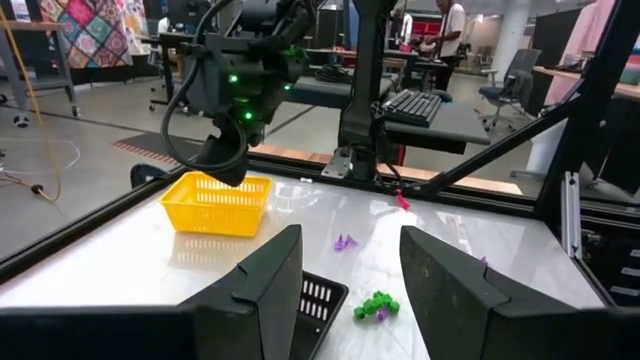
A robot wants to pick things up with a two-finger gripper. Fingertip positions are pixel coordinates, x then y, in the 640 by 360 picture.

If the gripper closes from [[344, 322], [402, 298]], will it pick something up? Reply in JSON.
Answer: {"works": false, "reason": "blocked"}

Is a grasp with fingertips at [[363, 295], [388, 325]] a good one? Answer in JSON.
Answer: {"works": true}

